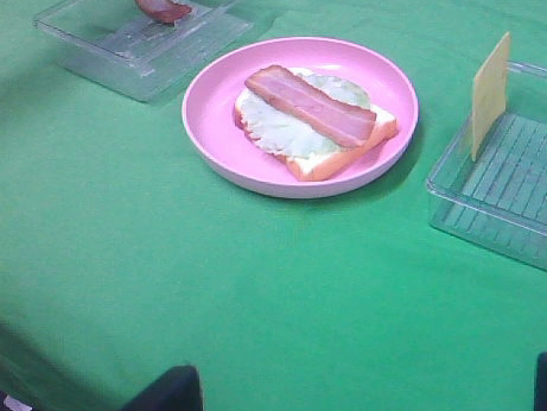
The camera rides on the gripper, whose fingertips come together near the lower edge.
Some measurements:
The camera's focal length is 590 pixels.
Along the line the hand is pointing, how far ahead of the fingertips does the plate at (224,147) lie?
Estimated 40.9cm.
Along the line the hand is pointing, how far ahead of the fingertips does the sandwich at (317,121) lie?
Estimated 40.3cm.
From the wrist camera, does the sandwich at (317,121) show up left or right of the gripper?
I'm going with left.
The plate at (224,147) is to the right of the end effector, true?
no
